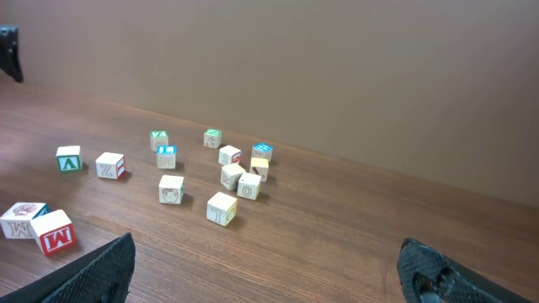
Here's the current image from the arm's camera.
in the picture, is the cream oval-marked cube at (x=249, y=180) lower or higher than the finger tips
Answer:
In the picture, the cream oval-marked cube at (x=249, y=180) appears higher than the finger tips.
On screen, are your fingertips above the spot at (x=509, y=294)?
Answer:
Yes.
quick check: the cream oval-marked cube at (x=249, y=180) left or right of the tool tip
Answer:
Should be left.
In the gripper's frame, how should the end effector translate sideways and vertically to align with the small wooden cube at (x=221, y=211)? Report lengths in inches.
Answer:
You'd move 2.4 in left and 5.9 in down.
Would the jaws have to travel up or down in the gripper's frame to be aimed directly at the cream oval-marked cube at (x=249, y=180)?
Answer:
The gripper should go down.
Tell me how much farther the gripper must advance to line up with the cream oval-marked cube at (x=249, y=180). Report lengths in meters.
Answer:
0.294 m from the fingertips.
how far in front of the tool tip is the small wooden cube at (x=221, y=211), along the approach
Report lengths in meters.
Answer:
0.219 m.
